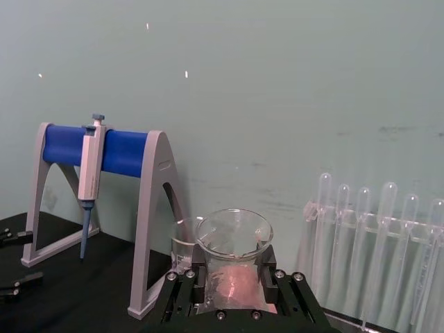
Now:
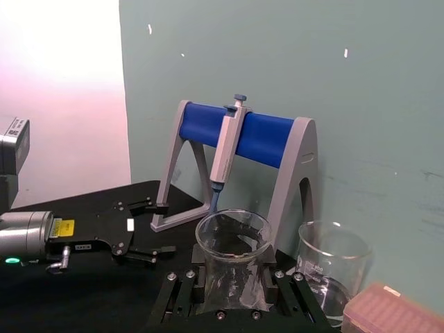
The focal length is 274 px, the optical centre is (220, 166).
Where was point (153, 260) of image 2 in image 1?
[15, 292]
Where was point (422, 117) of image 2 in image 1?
[245, 123]
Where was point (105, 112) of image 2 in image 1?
out of view
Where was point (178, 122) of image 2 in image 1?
[40, 145]
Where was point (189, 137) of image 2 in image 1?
[54, 159]
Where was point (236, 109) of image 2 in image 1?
[95, 128]
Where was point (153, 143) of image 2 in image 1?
[19, 172]
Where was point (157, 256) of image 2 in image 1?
[20, 287]
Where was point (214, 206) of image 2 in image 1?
[86, 225]
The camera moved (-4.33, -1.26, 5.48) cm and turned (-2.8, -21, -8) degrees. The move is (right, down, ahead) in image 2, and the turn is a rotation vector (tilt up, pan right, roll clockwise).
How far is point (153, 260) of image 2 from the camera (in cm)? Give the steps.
Match in image 1: (15, 292)
Lens distortion: small
Corrected for the turn = (15, 292) rotated by (2.8, 21, 8) degrees = (133, 238)
Disparity in y = 238 - 260 = -22 px
Pixels from centre = 238 - 166 = 72 px
Depth = (focal length * move down - pixels from centre * move ahead) / disparity = (274 * (-1.26) - 72 * 5.48) / (-22) = (-345.24 - 394.56) / (-22) = -739.8 / (-22) = 33.6 cm
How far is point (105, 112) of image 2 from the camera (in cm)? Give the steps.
Match in image 1: out of view, so can't triangulate
Depth by eye ~ 99.9 cm
